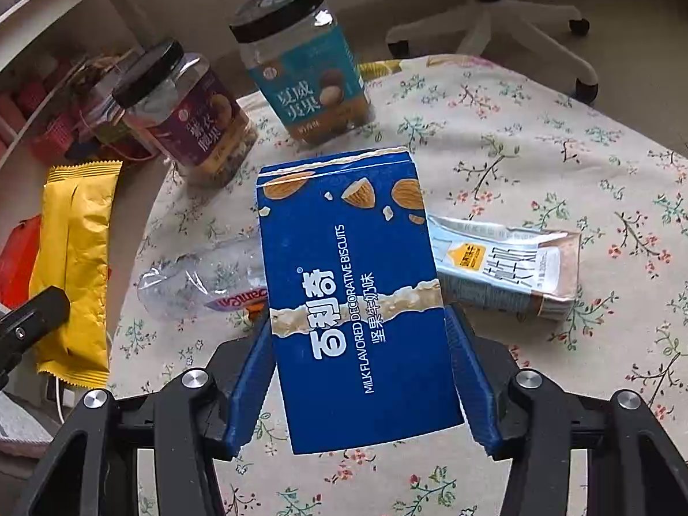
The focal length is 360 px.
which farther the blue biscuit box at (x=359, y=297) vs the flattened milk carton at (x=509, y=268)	the flattened milk carton
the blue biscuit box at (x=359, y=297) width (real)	5.2 centimetres
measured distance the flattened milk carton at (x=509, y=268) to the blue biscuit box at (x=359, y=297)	13.9 centimetres
